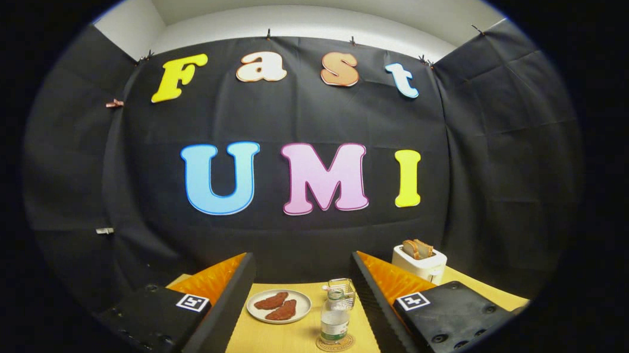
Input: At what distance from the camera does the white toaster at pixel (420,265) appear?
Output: 450 mm
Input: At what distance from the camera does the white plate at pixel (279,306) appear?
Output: 476 mm
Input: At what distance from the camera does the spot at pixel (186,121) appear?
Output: 632 mm
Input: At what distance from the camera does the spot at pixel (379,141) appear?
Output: 804 mm
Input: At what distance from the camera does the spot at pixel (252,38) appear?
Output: 741 mm
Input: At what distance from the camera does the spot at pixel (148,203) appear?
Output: 575 mm
